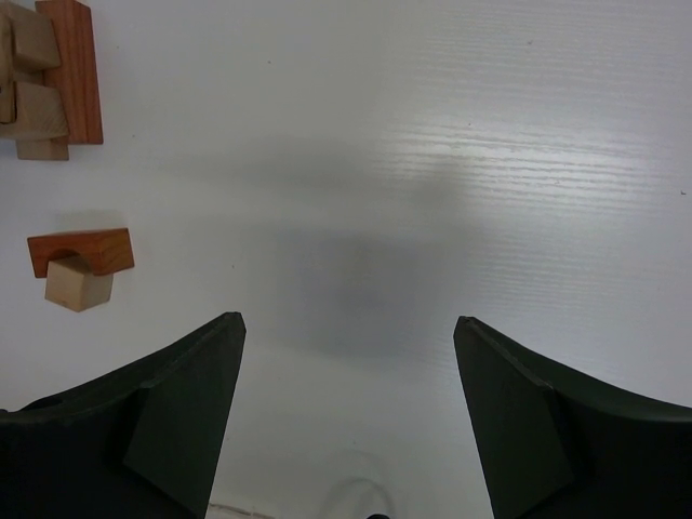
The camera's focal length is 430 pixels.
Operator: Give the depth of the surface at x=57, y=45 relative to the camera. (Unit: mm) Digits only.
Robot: 277
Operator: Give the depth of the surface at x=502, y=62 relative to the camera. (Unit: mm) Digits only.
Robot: 241
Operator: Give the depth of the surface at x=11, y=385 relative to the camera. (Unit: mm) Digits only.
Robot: 363
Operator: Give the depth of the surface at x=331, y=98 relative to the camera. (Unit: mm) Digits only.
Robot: 263
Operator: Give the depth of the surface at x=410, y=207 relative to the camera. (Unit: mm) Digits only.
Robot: 267
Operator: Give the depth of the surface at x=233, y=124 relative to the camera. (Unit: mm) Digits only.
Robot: 279
